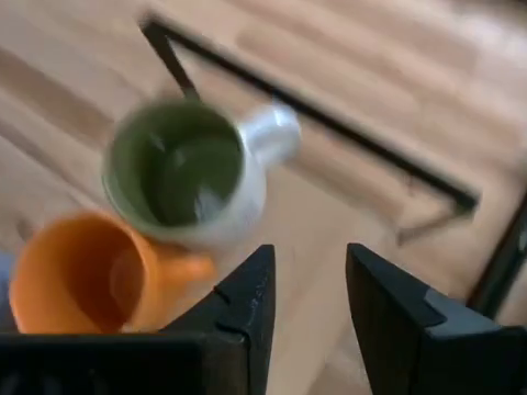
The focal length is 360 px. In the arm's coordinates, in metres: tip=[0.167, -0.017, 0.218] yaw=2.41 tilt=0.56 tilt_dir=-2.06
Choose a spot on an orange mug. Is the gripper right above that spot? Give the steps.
Orange mug: pixel (100, 283)
Spot straight below the gripper: (326, 260)
Offset right in the image ≈ -0.181 m
Offset up in the image ≈ -0.019 m
Image right, in the arm's axes = (cos(yaw), sin(yaw)) = (cos(2.41), sin(2.41)) = (-0.744, 0.668)
Image up, in the arm's axes = (-sin(yaw), cos(yaw)) = (-0.668, -0.744)
Move = offset right × image right + offset up × image up = -0.181 × (-0.744, 0.668) + (-0.019) × (-0.668, -0.744) = (0.147, -0.107) m
Goal = tip + move = (0.167, -0.017) + (0.147, -0.107) = (0.314, -0.124) m
Distance to move = √(0.147² + (-0.107)²) = 0.182 m
Lined up (within 0.02 m)? 0.182 ≥ 0.02, so no
